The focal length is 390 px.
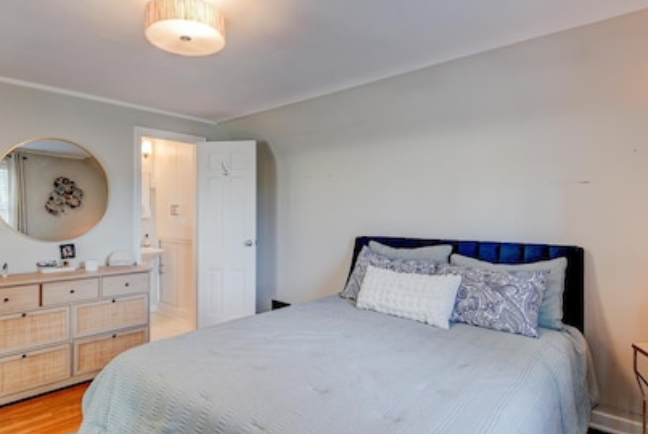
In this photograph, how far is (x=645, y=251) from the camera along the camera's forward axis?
222cm

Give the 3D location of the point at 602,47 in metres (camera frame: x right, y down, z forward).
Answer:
(1.54, -0.95, 2.30)

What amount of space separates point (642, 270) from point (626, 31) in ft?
4.26

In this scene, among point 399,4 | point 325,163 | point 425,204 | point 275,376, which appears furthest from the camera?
point 325,163

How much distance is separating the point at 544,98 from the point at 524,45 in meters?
0.36

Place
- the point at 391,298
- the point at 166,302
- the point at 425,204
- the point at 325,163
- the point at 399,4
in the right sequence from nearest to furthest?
the point at 399,4
the point at 391,298
the point at 425,204
the point at 325,163
the point at 166,302

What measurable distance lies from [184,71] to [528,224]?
2601 mm

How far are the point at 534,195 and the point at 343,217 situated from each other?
1490mm

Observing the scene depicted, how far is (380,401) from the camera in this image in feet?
4.29

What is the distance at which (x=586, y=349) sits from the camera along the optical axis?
217cm

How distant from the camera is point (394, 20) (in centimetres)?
219

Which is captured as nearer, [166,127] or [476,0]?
[476,0]

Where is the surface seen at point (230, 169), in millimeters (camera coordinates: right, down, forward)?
(-954, -475, 3922)

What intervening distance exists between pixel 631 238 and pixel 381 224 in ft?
5.10

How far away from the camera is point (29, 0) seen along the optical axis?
186 cm

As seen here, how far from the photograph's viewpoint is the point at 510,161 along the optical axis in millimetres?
2607

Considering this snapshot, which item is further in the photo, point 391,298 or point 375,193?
point 375,193

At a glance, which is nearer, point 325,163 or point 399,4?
point 399,4

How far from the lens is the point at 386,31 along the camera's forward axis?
2324 millimetres

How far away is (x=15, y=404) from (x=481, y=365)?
3.01m

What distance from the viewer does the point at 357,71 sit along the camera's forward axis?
118 inches

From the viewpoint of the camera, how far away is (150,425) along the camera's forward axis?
56.7 inches

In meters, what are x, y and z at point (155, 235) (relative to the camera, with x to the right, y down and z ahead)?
(-2.19, 0.24, 4.95)
